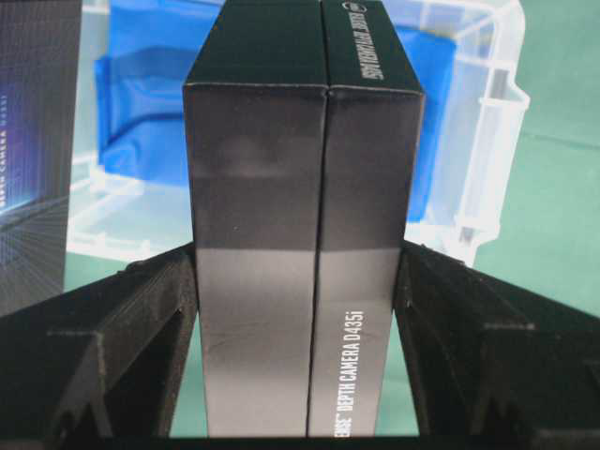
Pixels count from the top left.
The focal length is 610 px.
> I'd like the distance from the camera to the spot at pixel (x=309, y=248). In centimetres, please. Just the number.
14.4
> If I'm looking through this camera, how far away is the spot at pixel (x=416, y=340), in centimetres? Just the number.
13.8
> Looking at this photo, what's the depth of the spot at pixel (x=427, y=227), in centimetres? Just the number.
47.9
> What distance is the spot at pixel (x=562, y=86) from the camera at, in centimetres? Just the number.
47.4
